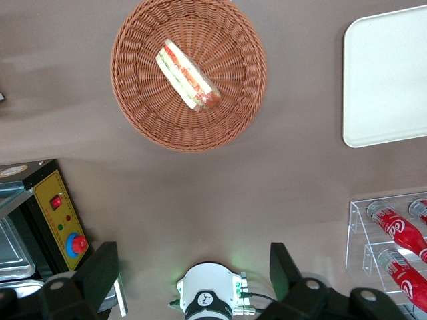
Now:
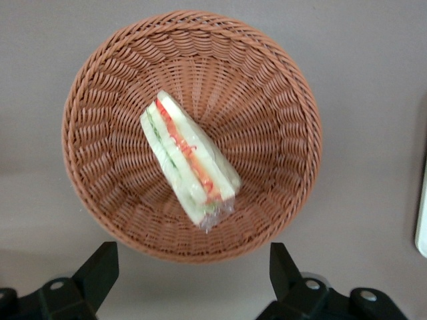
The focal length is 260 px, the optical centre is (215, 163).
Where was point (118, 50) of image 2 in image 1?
[141, 15]
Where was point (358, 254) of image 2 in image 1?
[305, 148]
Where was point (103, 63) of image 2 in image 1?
[133, 23]
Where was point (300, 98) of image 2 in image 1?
[250, 37]
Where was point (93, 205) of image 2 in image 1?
[131, 115]
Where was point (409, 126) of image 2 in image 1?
[329, 55]
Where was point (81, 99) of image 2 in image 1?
[120, 47]
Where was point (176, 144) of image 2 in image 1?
[178, 69]
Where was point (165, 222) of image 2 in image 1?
[175, 129]
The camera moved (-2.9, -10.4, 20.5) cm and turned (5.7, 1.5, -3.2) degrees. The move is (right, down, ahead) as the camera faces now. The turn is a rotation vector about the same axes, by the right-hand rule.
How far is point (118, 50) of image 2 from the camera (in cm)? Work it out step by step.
In image 1: (141, 15)
Lens distortion: small
With the camera's turn undone = (141, 15) rotated by (-5.7, -1.5, 3.2) degrees = (145, 43)
Parallax in x = 145 - 118 = 27 px
Pixels from centre = 145 - 215 = -70 px
Depth = (focal length * move right - pixels from centre * move ahead) / parallax = (260 * (-2.9) - (-70) * 20.5) / 27 = (-754 - (-1435)) / 27 = 681 / 27 = 25.2 cm
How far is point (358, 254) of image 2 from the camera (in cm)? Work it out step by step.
In image 1: (305, 148)
Lens distortion: small
With the camera's turn undone = (305, 148) rotated by (-5.7, -1.5, 3.2) degrees = (297, 179)
Parallax in y = 179 - 254 = -75 px
Pixels from centre = 179 - 163 = 16 px
Depth = (focal length * move down - pixels from centre * move ahead) / parallax = (260 * (-10.4) - 16 * 20.5) / (-75) = (-2704 - 328) / (-75) = -3032 / (-75) = 40.4 cm
